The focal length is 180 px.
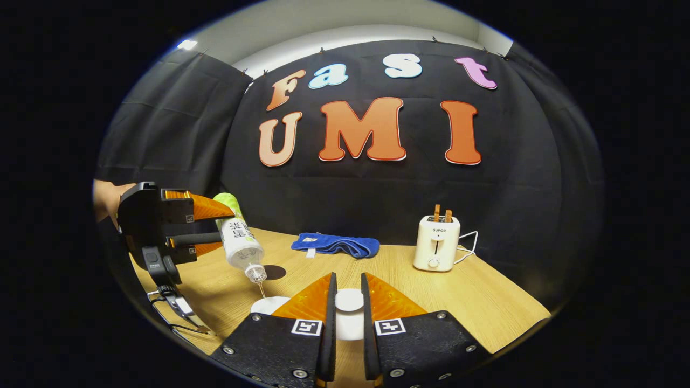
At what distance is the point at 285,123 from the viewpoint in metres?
0.75

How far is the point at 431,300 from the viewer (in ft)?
0.85

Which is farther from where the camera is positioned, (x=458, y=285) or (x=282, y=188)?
(x=282, y=188)

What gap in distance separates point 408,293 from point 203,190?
1.16 metres

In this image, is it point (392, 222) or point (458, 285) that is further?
point (392, 222)

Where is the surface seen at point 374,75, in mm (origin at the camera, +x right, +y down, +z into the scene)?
(126, -641, 595)

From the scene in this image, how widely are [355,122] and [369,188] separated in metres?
0.31

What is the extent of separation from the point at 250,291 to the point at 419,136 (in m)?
0.74

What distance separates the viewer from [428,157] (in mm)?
550

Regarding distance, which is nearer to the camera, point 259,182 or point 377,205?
point 377,205

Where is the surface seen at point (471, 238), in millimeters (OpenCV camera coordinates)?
(461, 171, 505)

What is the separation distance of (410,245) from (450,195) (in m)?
0.27

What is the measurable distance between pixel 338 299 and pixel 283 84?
1.16m

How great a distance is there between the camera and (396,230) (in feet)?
2.09

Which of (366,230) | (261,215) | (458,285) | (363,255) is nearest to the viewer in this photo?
(458,285)

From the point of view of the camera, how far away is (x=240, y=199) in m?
0.89

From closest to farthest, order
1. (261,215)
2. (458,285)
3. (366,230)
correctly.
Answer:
(458,285), (366,230), (261,215)

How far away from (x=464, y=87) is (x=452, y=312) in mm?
845

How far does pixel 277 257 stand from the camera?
517 mm

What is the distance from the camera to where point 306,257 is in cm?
54.1

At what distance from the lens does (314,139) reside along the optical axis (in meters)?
0.70

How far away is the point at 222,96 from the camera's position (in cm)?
82.8

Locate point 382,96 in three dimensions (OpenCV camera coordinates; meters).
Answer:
(0.146, -0.480, 0.592)
